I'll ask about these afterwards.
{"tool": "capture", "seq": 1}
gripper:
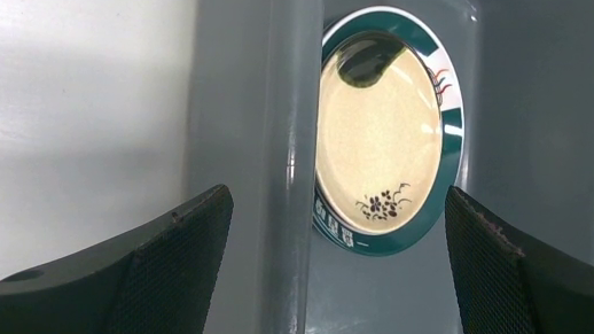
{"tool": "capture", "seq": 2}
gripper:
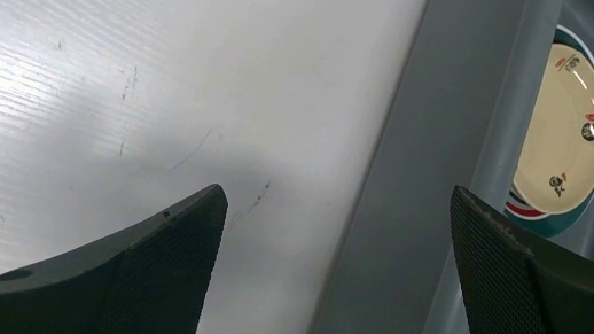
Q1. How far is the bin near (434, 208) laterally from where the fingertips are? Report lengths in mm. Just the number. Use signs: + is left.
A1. -50

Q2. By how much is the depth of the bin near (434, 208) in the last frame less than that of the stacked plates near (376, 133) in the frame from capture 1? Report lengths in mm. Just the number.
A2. 102

